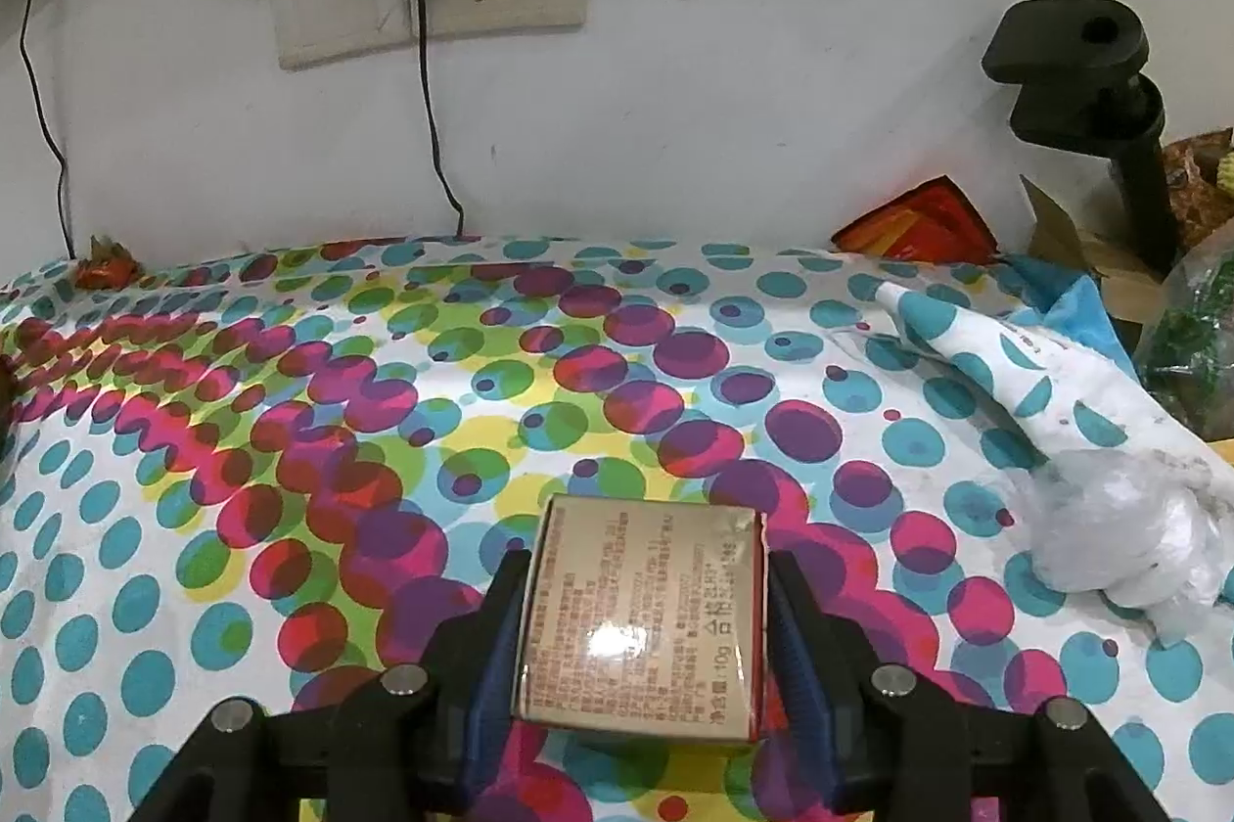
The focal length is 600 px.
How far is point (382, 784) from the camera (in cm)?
5.2
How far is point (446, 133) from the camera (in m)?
0.280
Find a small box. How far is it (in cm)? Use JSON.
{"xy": [644, 594], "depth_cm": 9.9}
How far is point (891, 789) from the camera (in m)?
0.053
